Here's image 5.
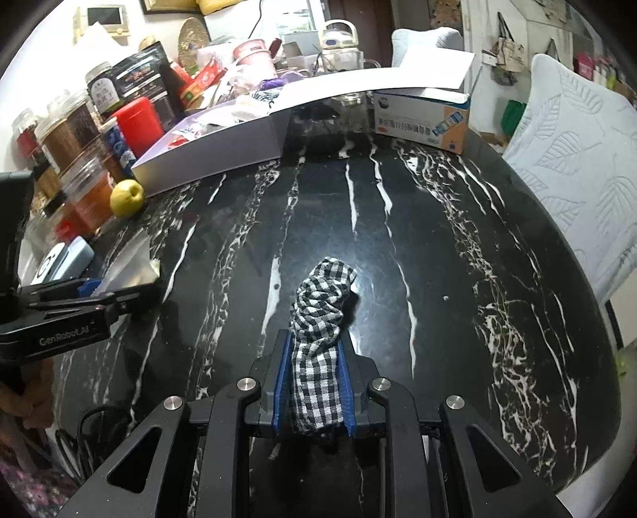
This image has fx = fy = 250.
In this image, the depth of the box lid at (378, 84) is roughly 220 mm.
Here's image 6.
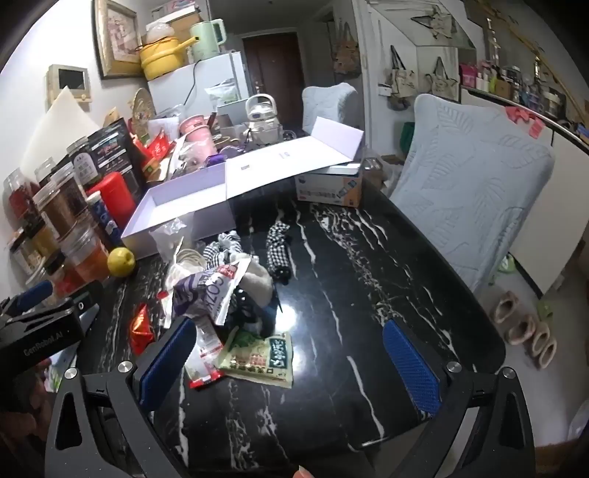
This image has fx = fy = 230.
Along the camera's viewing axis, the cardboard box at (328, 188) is 384 mm out.
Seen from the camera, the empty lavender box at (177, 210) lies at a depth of 483 mm.
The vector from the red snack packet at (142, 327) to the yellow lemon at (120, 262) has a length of 159 mm.
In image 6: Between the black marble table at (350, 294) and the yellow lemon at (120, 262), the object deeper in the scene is the yellow lemon.
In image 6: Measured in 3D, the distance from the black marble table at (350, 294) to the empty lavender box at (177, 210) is 431 mm.
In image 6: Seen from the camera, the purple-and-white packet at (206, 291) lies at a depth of 193 mm.
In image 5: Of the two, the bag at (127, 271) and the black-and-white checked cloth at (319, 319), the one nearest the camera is the black-and-white checked cloth.
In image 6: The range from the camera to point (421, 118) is 487 mm.
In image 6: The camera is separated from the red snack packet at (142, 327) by 223 mm.
